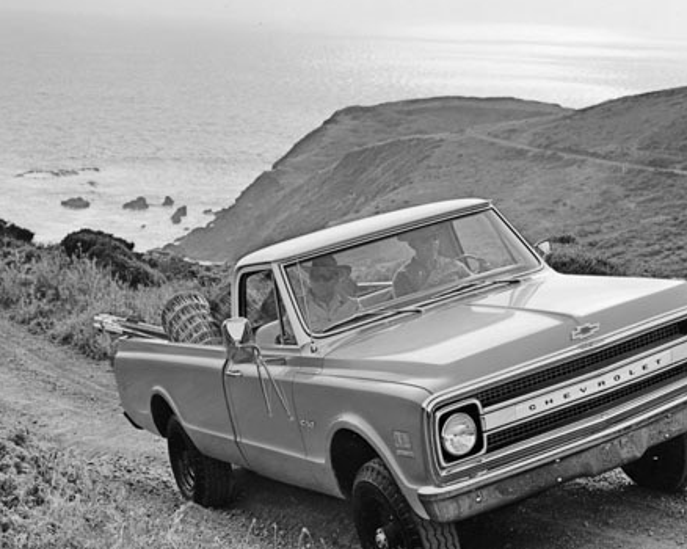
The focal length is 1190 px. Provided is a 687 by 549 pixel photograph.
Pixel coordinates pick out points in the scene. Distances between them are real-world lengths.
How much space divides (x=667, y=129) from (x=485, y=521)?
6338cm

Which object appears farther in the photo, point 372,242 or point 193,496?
point 193,496

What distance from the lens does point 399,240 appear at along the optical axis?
708cm

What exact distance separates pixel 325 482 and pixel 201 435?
1746mm

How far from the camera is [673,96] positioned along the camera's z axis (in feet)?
254

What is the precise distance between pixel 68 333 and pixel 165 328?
7264mm

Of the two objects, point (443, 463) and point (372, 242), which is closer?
point (443, 463)

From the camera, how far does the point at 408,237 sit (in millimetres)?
7102

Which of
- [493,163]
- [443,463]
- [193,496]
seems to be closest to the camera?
[443,463]

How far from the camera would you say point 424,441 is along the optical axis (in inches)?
214

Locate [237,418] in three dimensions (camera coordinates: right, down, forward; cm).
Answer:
(-66, 90, 747)

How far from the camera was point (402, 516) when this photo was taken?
577 cm

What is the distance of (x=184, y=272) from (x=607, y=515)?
1864cm

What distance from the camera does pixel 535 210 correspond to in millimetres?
55357

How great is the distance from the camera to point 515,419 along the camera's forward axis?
572 cm

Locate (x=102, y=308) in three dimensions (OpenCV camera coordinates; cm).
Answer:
(-328, 46, 1638)

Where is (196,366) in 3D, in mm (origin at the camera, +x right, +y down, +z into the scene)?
(-966, 605, 7896)

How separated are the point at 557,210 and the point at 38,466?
47.5 m

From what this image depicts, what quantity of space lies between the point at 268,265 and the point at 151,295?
10.2 meters

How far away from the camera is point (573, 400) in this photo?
5907 mm

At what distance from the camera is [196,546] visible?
6473 millimetres

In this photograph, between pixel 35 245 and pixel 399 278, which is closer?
pixel 399 278

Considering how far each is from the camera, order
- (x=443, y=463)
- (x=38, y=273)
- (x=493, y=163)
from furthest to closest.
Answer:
(x=493, y=163), (x=38, y=273), (x=443, y=463)
